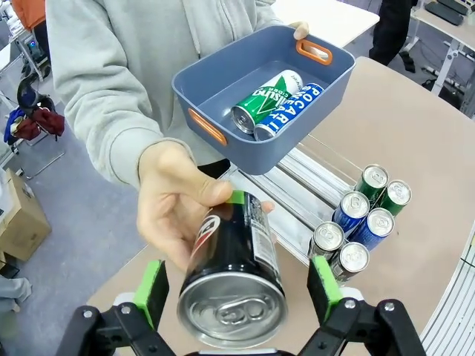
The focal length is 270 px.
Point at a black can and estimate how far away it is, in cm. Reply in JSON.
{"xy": [234, 277], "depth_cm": 10.2}
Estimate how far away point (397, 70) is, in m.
2.146
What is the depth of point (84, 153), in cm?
200.6
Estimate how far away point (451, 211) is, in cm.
52.6
